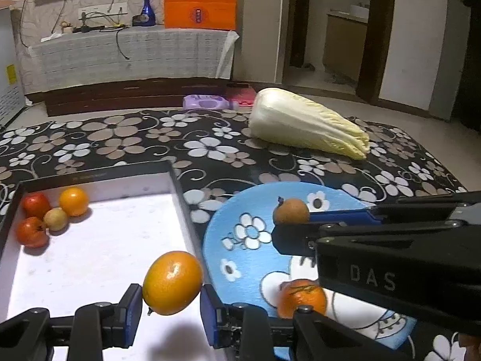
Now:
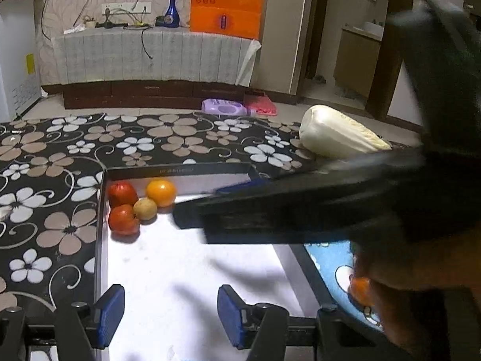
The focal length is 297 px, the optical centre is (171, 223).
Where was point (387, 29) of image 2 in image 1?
[373, 11]
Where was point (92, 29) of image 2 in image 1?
[69, 35]
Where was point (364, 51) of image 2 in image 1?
[351, 34]
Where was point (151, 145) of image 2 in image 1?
[87, 150]
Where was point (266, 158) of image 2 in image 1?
[206, 152]
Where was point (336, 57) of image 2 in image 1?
[323, 44]
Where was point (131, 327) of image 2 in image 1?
hidden
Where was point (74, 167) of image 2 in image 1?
[10, 181]
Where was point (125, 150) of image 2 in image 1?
[60, 158]
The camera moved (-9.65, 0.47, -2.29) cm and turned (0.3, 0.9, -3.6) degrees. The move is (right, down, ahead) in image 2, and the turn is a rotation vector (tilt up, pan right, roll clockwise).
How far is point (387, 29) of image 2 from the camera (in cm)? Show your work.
In image 1: (373, 11)
Lens distortion: too large to triangulate
Depth ~ 166.9 cm
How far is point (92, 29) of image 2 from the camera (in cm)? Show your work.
In image 1: (69, 35)
Lens distortion: too large to triangulate
Depth ~ 154.8 cm
